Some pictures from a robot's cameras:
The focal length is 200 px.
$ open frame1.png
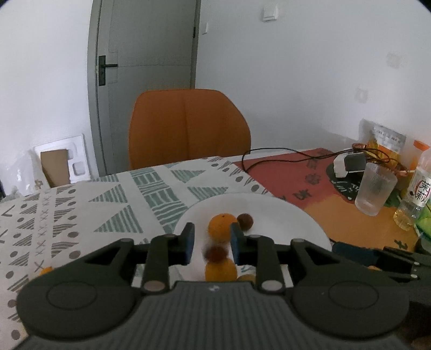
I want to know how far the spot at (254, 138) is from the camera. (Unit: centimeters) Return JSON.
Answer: {"answer_cm": 113.6}
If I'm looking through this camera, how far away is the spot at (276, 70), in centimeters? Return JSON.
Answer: {"answer_cm": 85.5}
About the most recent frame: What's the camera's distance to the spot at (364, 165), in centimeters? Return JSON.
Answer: {"answer_cm": 44.7}
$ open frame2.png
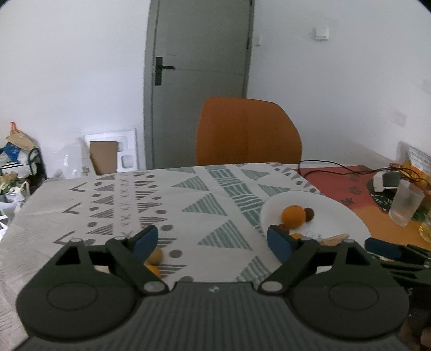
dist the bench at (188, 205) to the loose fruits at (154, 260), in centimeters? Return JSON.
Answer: {"answer_cm": 14.2}
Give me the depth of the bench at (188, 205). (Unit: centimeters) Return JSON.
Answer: {"answer_cm": 36.2}
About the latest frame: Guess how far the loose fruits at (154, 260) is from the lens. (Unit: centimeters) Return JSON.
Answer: {"answer_cm": 23.7}
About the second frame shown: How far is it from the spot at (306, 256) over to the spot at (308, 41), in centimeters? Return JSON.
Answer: {"answer_cm": 128.6}
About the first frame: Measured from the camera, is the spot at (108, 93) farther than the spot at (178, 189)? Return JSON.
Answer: {"answer": true}
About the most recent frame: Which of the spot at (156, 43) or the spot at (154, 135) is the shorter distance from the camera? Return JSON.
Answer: {"answer": "spot at (156, 43)"}
